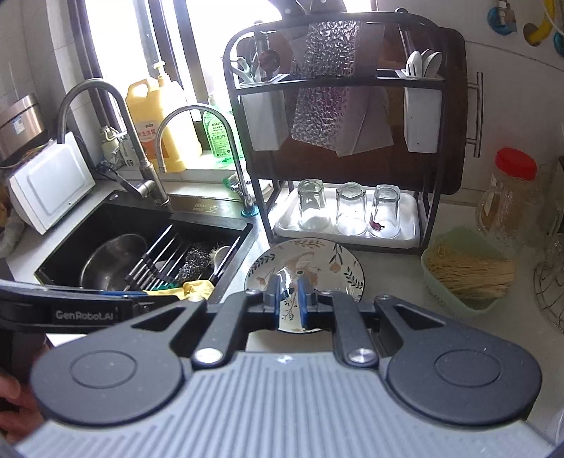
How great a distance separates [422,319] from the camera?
6.9 cm

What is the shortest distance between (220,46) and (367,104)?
503 millimetres

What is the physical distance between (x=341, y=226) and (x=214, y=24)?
2.039 feet

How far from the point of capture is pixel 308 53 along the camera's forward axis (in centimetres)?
29.2

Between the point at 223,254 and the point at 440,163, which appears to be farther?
the point at 223,254

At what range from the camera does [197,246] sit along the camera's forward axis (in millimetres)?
607

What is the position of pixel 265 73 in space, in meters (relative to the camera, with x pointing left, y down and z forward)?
(0.026, -0.198, 0.325)

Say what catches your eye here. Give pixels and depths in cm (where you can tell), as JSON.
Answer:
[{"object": "green noodle basket", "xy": [465, 271], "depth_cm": 30.0}, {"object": "red-lidded jar", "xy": [511, 197]}, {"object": "black dish rack", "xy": [336, 82], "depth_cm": 29.8}]

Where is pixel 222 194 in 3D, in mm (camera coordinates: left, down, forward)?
(166, -56, 687)

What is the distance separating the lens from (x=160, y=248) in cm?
60.7

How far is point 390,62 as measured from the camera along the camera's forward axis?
0.940 ft

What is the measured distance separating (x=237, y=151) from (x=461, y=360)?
1.705ft

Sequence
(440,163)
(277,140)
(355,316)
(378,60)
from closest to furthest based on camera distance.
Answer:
1. (355,316)
2. (378,60)
3. (440,163)
4. (277,140)

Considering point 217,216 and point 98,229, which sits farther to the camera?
point 98,229

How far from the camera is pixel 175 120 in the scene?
0.661 metres

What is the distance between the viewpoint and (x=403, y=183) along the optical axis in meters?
0.438

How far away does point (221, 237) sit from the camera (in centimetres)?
58.8

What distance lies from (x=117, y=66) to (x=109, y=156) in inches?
14.67
